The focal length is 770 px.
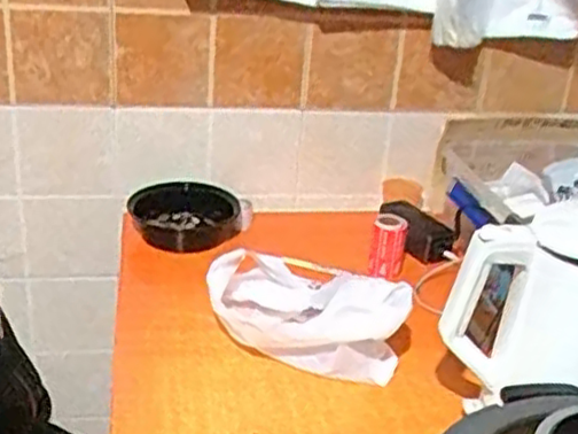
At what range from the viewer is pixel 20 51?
116.6cm

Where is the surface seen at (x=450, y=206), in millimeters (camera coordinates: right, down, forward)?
(268, -18, 1297)

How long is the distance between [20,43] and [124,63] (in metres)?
0.157

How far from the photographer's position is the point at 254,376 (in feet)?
3.035

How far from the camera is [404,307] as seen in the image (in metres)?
0.865

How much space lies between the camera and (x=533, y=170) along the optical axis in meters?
1.354

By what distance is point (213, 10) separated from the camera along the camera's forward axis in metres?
1.193

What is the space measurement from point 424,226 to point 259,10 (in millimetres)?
428

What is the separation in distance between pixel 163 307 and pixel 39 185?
0.363 m

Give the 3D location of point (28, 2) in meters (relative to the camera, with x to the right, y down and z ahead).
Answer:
(-0.386, -0.317, 1.137)

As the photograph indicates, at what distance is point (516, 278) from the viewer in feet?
2.638

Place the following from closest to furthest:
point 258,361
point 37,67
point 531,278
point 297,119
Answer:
point 531,278 → point 258,361 → point 37,67 → point 297,119

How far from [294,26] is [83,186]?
0.421 metres

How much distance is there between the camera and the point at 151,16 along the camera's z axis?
1.187 meters

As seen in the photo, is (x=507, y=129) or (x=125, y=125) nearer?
(x=125, y=125)

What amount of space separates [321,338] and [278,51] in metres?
0.504

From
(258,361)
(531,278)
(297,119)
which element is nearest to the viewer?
(531,278)

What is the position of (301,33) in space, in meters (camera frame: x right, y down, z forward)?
(0.019, -0.287, 1.216)

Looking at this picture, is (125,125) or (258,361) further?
(125,125)

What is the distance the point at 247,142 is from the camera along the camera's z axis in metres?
1.298

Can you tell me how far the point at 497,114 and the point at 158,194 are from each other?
0.600m

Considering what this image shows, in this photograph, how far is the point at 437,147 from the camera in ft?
4.315
